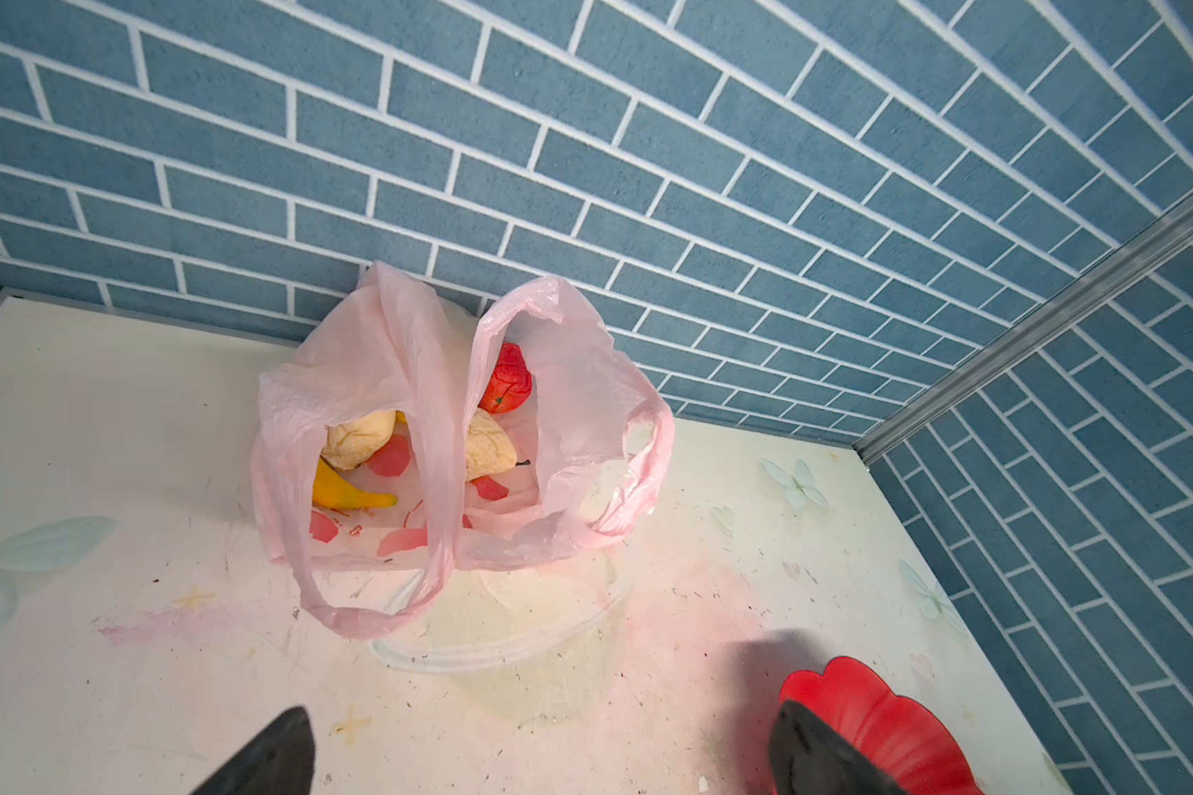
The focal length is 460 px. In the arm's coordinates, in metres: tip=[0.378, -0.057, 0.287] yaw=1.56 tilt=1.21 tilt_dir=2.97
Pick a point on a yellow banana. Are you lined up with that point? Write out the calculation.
Yellow banana: pixel (337, 495)
Going straight down, the gripper lands: below the image
Gap right in the image ≈ -0.067 m
Gap up in the image ≈ 0.208 m
Image right, in the arm's axes = (cos(yaw), sin(yaw)) = (cos(1.56), sin(1.56)) = (0.011, 1.000)
Image up, in the arm's axes = (-sin(yaw), cos(yaw)) = (-1.000, 0.011)
Move = gap right × image right + gap up × image up = -0.067 × (0.011, 1.000) + 0.208 × (-1.000, 0.011) = (-0.209, -0.065) m
New position = tip + move = (0.378, -0.057) + (-0.209, -0.065) = (0.169, -0.122) m
Distance to move = √((-0.209)² + (-0.065)²) = 0.219 m
Lined up (within 0.02 m)? 0.219 ≥ 0.02, so no
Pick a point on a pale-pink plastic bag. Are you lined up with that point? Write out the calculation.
Pale-pink plastic bag: pixel (393, 353)
Going straight down, the gripper lands: below the image
Gap right in the image ≈ -0.052 m
Gap up in the image ≈ 0.239 m
Image right, in the arm's axes = (cos(yaw), sin(yaw)) = (cos(1.56), sin(1.56)) = (0.011, 1.000)
Image up, in the arm's axes = (-sin(yaw), cos(yaw)) = (-1.000, 0.011)
Move = gap right × image right + gap up × image up = -0.052 × (0.011, 1.000) + 0.239 × (-1.000, 0.011) = (-0.240, -0.049) m
New position = tip + move = (0.378, -0.057) + (-0.240, -0.049) = (0.138, -0.106) m
Distance to move = √((-0.240)² + (-0.049)²) = 0.245 m
Lined up (within 0.02 m)? 0.245 ≥ 0.02, so no
